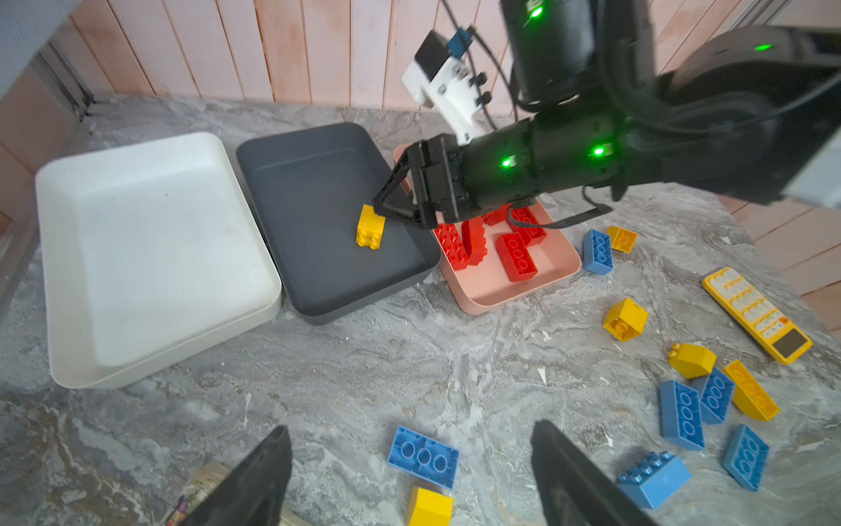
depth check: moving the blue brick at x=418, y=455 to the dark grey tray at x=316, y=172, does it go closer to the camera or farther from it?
farther
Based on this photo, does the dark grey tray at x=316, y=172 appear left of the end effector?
yes
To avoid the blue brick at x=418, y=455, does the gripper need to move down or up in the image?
up
